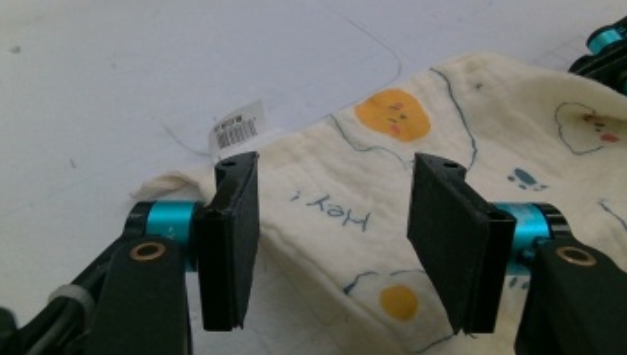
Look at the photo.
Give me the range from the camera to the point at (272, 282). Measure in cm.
13.8 centimeters
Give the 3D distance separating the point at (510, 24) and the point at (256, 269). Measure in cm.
26.2 centimeters
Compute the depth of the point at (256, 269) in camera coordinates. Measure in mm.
137 millimeters
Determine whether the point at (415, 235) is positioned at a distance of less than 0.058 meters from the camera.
Nope
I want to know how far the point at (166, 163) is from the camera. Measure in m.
0.169 meters
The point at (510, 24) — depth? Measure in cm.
28.4 centimeters
